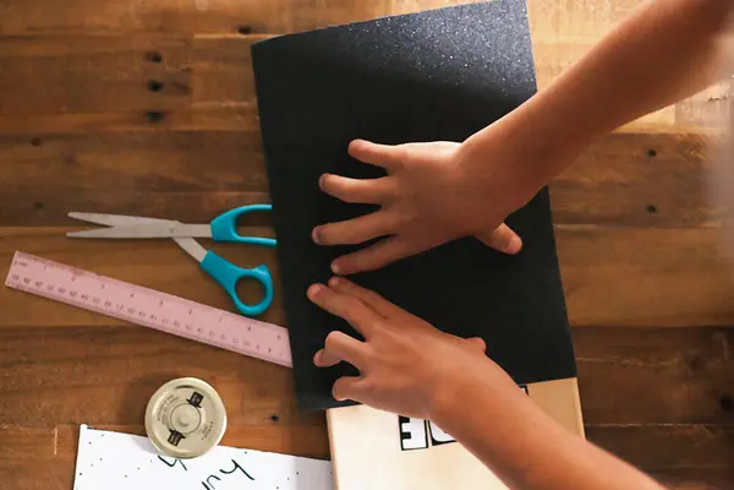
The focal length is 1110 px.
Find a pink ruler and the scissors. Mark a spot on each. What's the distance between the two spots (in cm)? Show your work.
Pink ruler: pixel (149, 309), depth ≈ 91.2 cm
Scissors: pixel (193, 246), depth ≈ 91.6 cm
Gap in the image plane ≈ 6.3 cm
Depth gap = 91.6 - 91.2 = 0.4 cm
Total distance = √(gap in the image plane² + depth gap²) = √(6.3² + 0.4²) = 6.3 cm
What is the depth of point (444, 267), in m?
0.923
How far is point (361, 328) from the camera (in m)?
0.894
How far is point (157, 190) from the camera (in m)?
0.924
